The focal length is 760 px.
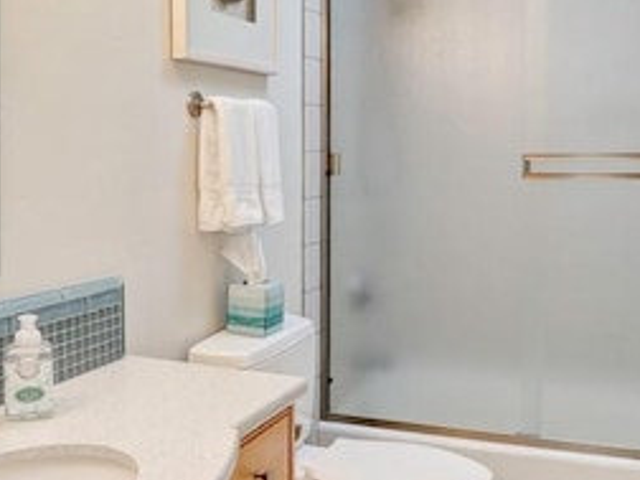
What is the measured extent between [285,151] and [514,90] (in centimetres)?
78

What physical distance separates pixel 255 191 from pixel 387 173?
77 centimetres

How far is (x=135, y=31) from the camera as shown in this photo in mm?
1683

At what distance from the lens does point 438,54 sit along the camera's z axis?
251 cm

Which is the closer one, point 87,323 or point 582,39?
point 87,323

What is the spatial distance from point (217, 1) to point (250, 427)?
44.0 inches

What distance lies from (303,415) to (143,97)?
1.13 meters

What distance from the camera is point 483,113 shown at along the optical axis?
247 centimetres

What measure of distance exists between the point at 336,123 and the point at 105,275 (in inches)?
48.9

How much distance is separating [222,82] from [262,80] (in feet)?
0.76

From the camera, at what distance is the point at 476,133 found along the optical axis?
97.9 inches

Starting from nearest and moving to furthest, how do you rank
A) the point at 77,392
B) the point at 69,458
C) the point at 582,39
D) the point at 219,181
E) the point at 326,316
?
the point at 69,458, the point at 77,392, the point at 219,181, the point at 582,39, the point at 326,316

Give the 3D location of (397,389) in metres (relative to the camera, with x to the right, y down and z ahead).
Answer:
(0.28, 0.50, 2.72)

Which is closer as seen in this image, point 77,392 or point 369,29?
point 77,392

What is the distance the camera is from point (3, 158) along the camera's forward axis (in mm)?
1383

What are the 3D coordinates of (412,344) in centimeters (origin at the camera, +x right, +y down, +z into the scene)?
(33, 35, 267)

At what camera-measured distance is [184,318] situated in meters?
1.92

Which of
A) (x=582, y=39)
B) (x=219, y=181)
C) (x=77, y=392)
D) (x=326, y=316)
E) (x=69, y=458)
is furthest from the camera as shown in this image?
(x=326, y=316)

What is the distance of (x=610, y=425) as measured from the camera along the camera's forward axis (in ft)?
8.02

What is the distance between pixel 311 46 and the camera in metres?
2.53

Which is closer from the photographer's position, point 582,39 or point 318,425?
point 582,39

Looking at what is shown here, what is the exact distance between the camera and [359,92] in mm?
2621

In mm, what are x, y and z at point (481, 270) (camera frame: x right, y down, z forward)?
(544, 93, 2547)
